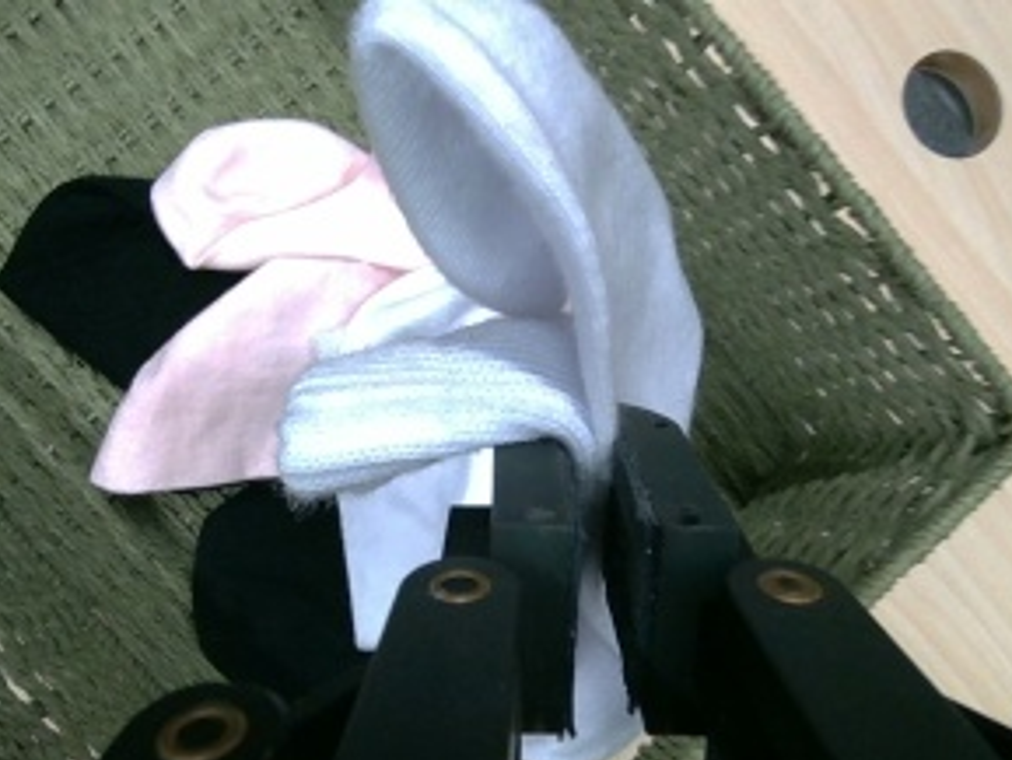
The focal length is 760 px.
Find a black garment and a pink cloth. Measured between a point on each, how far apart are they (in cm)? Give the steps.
Black garment: at (96, 274), depth ≈ 26.8 cm
Pink cloth: at (274, 208), depth ≈ 26.8 cm
Gap across the image ≈ 6.7 cm
Depth gap = 26.8 - 26.8 = 0.0 cm
Straight-line distance = sqrt(gap across the image^2 + depth gap^2) = sqrt(6.7^2 + 0.0^2) = 6.7 cm
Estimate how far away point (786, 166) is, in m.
0.209
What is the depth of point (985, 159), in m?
0.340
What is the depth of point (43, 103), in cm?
28.0
